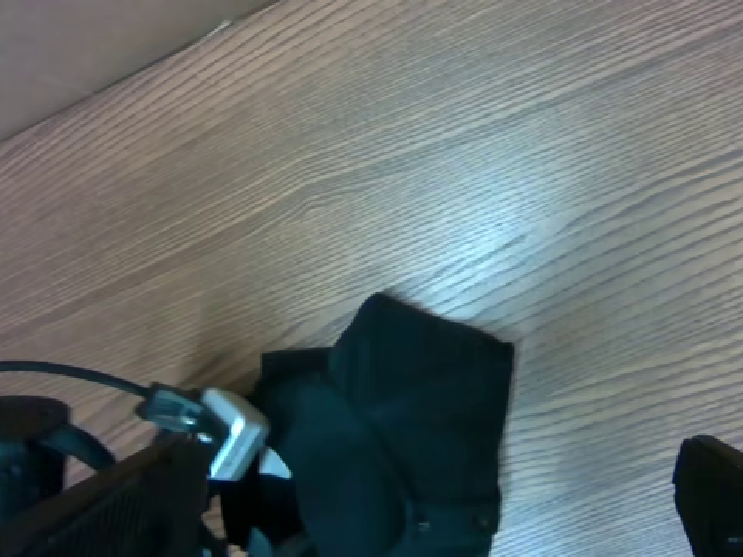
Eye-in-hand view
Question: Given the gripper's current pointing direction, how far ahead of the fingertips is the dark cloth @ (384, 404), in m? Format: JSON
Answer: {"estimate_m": 0.205}

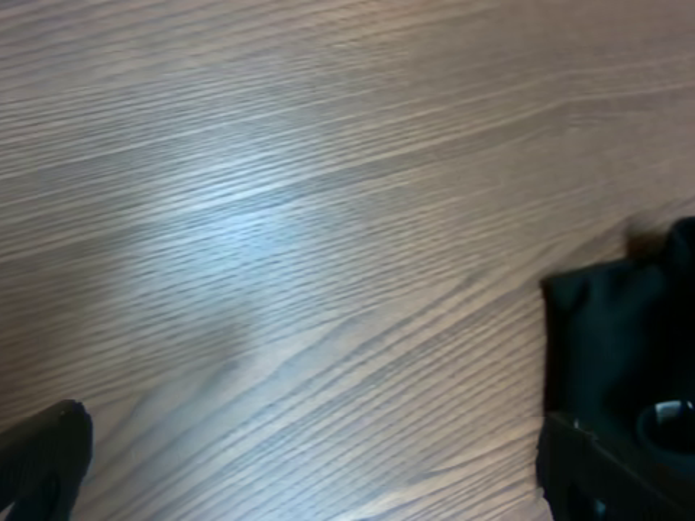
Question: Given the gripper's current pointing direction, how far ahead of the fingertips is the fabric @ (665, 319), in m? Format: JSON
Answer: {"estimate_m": 0.217}

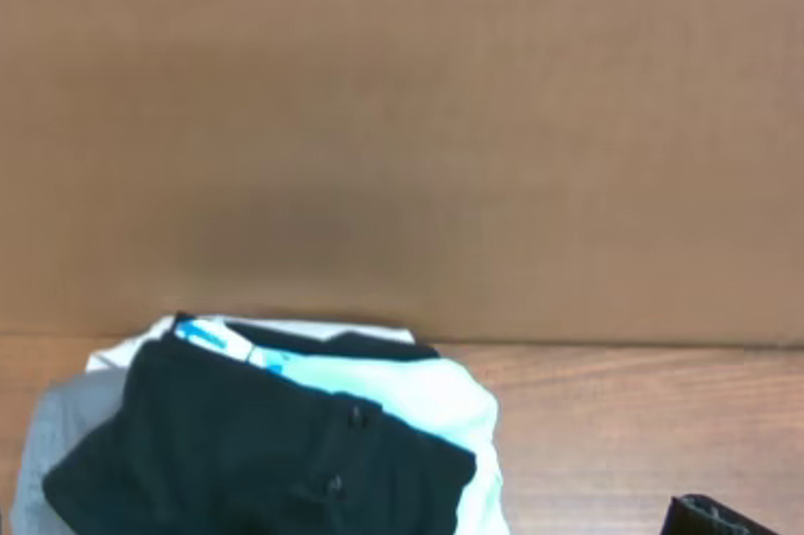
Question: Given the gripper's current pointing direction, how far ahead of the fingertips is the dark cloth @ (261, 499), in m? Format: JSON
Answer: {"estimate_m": 0.190}

